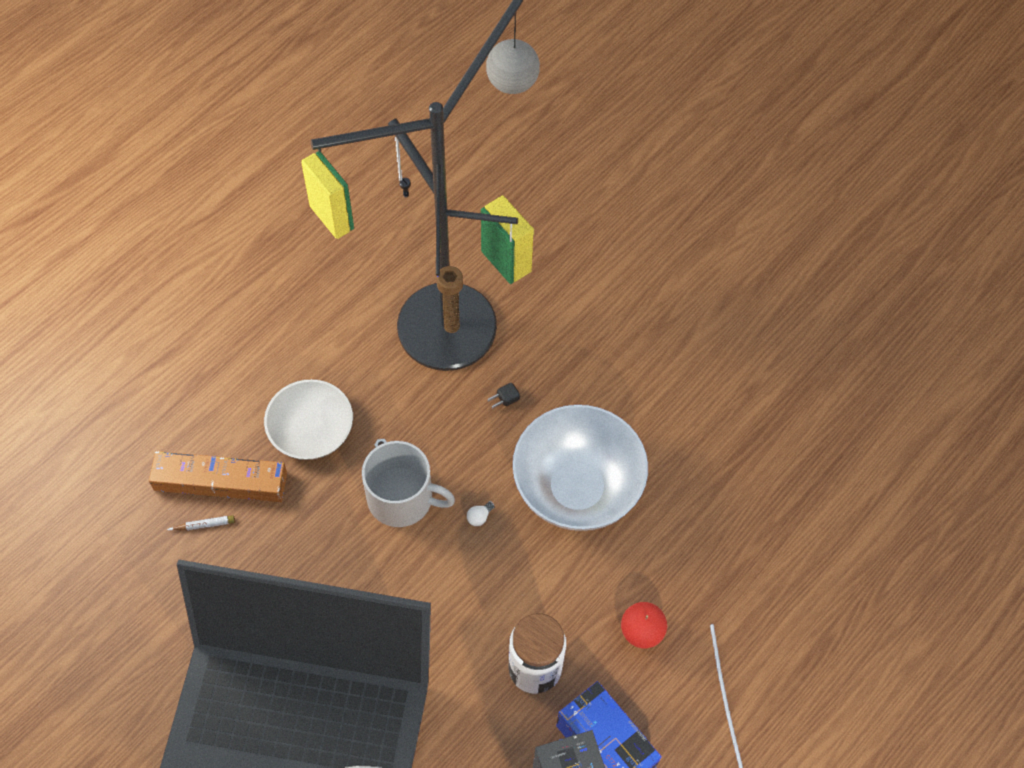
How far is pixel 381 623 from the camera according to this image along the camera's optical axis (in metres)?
1.697

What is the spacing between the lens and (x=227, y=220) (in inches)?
84.00

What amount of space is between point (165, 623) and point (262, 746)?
0.715ft

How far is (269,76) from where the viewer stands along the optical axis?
7.423ft

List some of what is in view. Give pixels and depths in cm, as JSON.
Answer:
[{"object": "bowl", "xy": [580, 467], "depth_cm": 195.0}, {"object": "pen", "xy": [205, 523], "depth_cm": 189.6}]

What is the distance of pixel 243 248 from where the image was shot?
211.1 cm

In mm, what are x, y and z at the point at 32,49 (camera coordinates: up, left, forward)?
(548, 786, 2280)

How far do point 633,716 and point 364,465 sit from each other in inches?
18.93

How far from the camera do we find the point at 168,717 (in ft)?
5.856

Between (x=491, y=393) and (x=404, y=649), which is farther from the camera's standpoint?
(x=491, y=393)

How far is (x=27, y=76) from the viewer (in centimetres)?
225.4

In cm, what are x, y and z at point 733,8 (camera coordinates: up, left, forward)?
(63.3, -37.3, 234.5)

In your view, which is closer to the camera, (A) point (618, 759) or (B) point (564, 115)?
(A) point (618, 759)

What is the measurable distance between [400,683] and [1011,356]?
1.009 meters

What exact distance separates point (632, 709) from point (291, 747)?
1.437 feet

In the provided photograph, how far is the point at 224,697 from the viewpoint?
1785 millimetres

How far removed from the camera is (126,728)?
5.833ft
